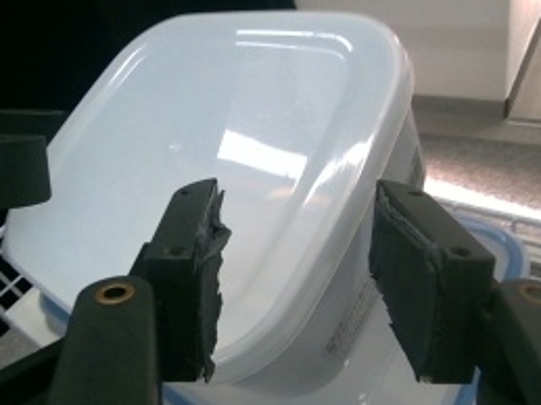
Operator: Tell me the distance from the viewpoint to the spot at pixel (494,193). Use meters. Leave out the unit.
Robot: 1.39
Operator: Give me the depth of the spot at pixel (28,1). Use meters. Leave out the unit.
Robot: 1.11
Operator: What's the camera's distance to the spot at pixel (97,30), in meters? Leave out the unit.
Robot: 1.28
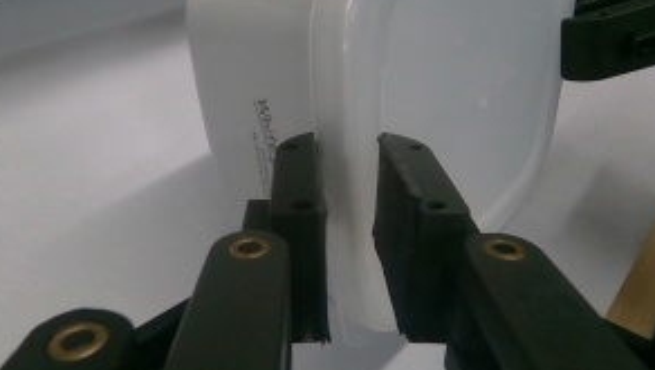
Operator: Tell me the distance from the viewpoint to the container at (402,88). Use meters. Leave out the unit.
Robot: 0.15
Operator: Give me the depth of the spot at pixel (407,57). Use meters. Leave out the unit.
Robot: 0.14
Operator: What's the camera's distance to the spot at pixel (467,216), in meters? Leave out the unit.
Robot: 0.08
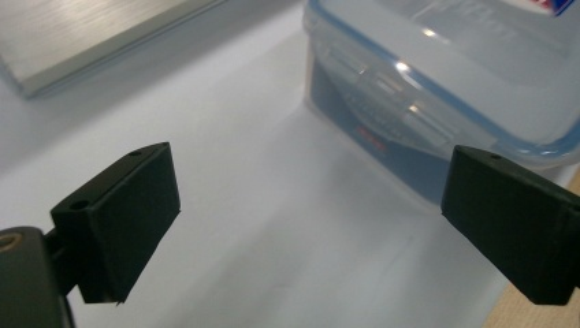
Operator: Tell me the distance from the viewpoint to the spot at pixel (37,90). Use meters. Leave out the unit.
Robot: 0.18
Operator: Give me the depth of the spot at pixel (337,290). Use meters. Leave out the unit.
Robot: 0.14
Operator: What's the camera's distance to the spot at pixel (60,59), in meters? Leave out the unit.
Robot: 0.18
